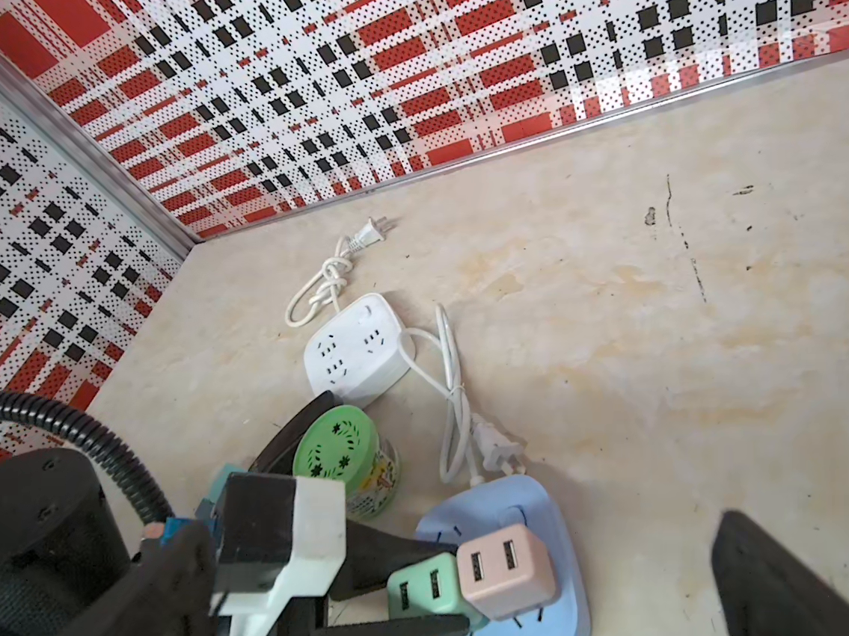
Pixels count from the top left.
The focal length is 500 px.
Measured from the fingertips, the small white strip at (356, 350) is 0.379 m away.
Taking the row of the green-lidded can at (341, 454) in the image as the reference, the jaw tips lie below it.
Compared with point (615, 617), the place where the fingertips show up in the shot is higher.
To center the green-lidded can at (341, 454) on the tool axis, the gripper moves 0.082 m to the left and 0.195 m down.
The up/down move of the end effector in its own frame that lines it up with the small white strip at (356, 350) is 0.187 m down.
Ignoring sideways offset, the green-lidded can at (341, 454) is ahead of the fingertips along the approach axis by 0.208 m.
